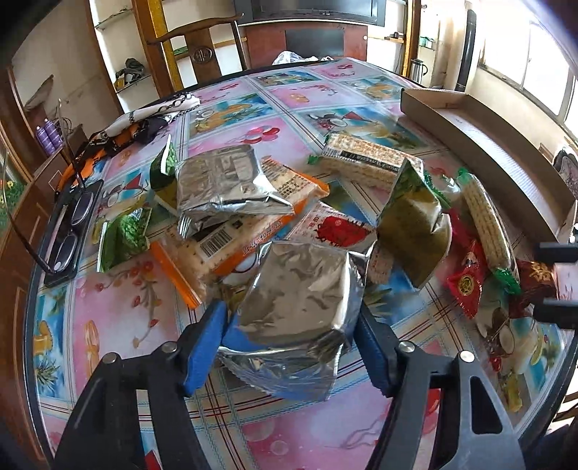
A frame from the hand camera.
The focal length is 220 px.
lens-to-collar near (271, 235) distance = Collar not found.
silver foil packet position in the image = (300, 297)
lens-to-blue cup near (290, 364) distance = Can't see any blue cup.
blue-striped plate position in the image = No blue-striped plate in this image.
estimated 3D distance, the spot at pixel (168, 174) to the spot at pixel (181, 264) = 8.5 cm.
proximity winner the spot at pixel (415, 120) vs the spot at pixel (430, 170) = The spot at pixel (430, 170).
